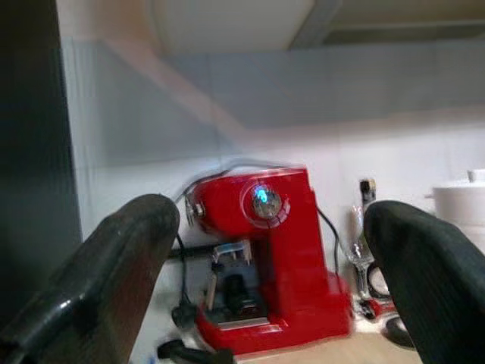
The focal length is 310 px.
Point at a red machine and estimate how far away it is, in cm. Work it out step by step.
Location: (265, 208)
Endpoints: (252, 173), (279, 346)
Size in pixels = √((279 - 252)² + (346 - 173)²) = 175 px
Real size ≈ 26.5 cm
Distance from the camera = focal length × real size / size in pixels = 310 × 26.5 / 175 = 46.9 cm
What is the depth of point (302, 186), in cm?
49.7
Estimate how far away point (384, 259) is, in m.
0.089
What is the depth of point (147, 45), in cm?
68.2
